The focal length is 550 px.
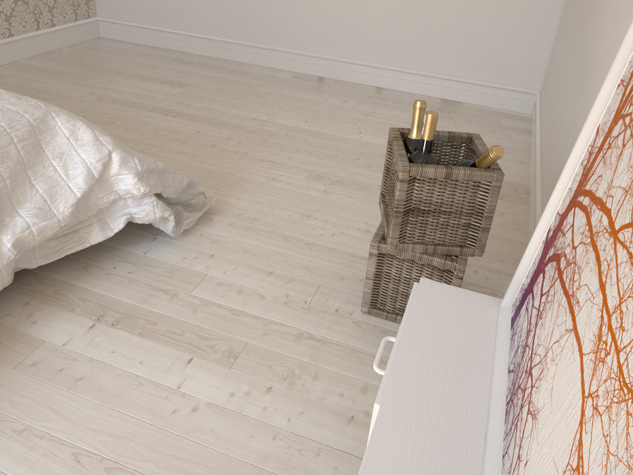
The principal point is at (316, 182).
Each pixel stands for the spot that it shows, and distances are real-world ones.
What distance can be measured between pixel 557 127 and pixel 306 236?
109 cm

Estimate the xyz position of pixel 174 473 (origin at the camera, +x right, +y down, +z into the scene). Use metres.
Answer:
(-0.31, 0.64, 1.20)

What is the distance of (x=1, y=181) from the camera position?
1.50 m

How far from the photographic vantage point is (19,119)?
160 centimetres

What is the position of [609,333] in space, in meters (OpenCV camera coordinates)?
(0.28, 0.14, 0.52)

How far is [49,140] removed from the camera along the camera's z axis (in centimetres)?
166

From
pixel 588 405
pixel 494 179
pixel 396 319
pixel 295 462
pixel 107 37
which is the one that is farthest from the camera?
pixel 107 37

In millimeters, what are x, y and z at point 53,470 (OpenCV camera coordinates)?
(-571, 626, 1185)

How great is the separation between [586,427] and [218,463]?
3.15ft

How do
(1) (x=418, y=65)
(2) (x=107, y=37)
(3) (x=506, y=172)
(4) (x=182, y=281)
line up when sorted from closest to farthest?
(4) (x=182, y=281) < (3) (x=506, y=172) < (1) (x=418, y=65) < (2) (x=107, y=37)

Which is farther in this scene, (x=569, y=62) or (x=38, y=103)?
(x=569, y=62)

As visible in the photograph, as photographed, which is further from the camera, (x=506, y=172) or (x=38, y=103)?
(x=506, y=172)

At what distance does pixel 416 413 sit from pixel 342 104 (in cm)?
266

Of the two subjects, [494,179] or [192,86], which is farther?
[192,86]

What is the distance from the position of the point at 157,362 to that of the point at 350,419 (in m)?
0.53

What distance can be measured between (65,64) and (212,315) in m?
2.74

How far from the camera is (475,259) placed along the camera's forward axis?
2.01 meters

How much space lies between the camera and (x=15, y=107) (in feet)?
5.39

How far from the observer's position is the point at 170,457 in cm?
123

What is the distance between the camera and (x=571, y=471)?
50 centimetres

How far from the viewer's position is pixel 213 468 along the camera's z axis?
122 cm

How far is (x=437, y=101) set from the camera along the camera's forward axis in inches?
141

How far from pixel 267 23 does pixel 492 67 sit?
1.56 metres
